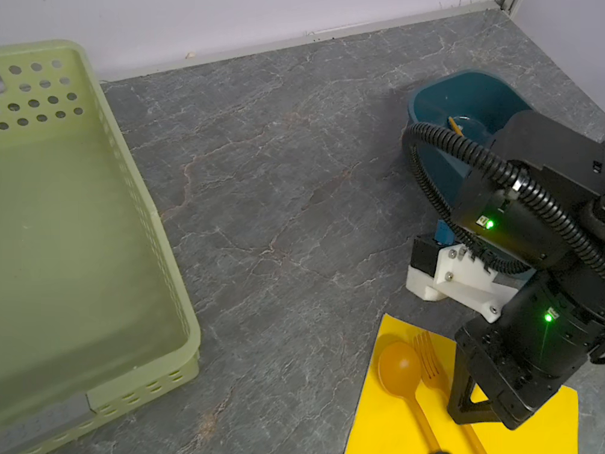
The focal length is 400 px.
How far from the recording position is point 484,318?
0.267 m

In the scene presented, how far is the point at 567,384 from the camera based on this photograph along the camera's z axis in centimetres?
35.0

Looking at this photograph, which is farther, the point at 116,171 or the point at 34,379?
the point at 116,171

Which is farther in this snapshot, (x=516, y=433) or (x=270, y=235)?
(x=270, y=235)

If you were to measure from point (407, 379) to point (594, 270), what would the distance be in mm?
182

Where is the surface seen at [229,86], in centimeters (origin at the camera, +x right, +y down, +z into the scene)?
(-8.0, -15.5, 51.6)

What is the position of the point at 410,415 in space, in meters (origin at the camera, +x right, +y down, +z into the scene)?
(0.093, 0.150, 0.328)

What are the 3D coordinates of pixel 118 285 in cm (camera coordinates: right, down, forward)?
(-14.7, 4.7, 37.1)

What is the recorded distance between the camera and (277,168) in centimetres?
45.8

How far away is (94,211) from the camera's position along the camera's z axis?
1.331 ft

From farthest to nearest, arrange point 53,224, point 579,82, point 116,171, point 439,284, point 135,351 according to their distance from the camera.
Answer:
point 579,82 > point 116,171 > point 53,224 > point 135,351 > point 439,284

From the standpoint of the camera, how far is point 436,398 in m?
0.336

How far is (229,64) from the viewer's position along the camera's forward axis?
536 mm

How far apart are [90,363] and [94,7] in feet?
1.113

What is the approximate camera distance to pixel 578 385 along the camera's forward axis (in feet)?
1.150

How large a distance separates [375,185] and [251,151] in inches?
5.53

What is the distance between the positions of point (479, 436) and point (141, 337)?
0.289 meters

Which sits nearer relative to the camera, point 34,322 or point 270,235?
point 34,322

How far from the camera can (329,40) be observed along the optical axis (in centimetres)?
58.9

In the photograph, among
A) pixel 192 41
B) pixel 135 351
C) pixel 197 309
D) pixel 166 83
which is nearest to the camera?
pixel 135 351

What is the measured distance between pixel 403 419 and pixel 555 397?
0.153m

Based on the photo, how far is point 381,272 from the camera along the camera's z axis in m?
0.400

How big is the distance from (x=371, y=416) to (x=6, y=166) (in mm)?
383
